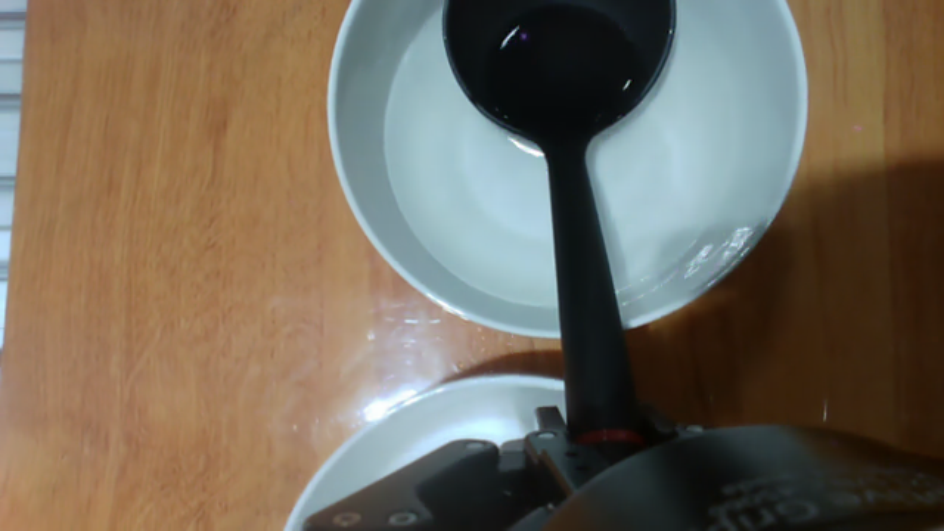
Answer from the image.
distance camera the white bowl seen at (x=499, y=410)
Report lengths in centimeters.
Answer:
29 cm
